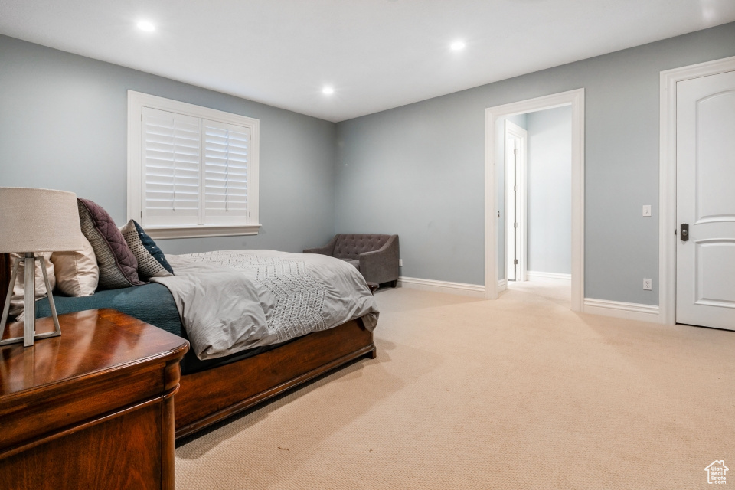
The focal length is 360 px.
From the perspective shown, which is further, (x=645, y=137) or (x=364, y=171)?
(x=364, y=171)

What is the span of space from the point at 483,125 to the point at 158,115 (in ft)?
12.4

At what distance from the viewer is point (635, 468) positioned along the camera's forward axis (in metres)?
1.44

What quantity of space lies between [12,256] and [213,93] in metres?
3.83

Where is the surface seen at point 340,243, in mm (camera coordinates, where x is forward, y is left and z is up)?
(5832, 435, 31)

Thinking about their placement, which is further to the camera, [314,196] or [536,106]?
[314,196]

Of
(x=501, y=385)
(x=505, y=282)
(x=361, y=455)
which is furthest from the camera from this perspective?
(x=505, y=282)

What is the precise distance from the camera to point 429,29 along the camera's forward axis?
3137 millimetres

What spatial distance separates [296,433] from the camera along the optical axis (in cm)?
169

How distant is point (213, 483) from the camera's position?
1.37 metres

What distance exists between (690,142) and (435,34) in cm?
248

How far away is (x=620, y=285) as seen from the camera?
11.9ft

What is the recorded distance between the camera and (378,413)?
6.12 ft

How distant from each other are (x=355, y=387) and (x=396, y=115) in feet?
14.0

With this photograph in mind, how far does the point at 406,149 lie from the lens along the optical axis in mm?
5289

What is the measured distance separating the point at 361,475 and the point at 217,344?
0.81 metres

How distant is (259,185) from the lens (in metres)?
5.06

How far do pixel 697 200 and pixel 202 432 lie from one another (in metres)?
4.21

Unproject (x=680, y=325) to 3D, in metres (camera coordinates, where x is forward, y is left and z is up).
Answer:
(3.34, -2.86, -0.74)

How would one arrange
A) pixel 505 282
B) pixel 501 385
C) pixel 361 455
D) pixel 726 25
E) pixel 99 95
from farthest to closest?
pixel 505 282 → pixel 99 95 → pixel 726 25 → pixel 501 385 → pixel 361 455

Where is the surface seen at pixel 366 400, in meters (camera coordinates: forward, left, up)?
(2.00, 0.01, -0.85)

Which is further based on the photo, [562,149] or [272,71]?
[562,149]

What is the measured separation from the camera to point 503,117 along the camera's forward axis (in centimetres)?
444
